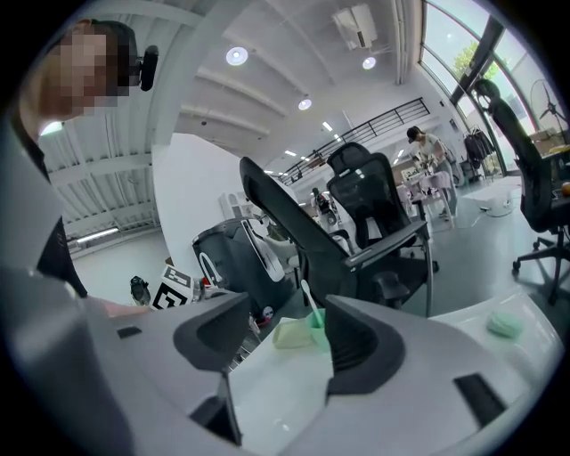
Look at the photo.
### Which of the cup seen at (317,337) or the spot at pixel (281,284) is the shorter distance from the camera? Use a full sentence.
Measured from the camera, the closer of the cup seen at (317,337) and the spot at pixel (281,284) is the cup seen at (317,337).

### Depth to the spot at pixel (240,227), please. Use feet. Use a full sentence.
The photo places the spot at pixel (240,227) at a depth of 4.2 feet.

### How far is the cup seen at (317,337) away from the spot at pixel (230,173) in feet? Use a full sentence.
The distance from the cup seen at (317,337) to the spot at pixel (230,173) is 11.0 feet.

### Which lies at the greater depth: the spot at pixel (349,294) or the spot at pixel (230,173)? Use a full sentence.
Of the pair the spot at pixel (349,294) and the spot at pixel (230,173), the one farther out is the spot at pixel (230,173).

### Figure out whether the spot at pixel (247,288) or the spot at pixel (259,117) is nearer the camera. Use a full sentence.
Weighing the spot at pixel (259,117) against the spot at pixel (247,288) for camera distance, the nearer is the spot at pixel (247,288).

### How far away from the viewer does the spot at pixel (167,242) sit in feet? Use a full sentence.
From the lens, the spot at pixel (167,242) is about 3.8 feet away.

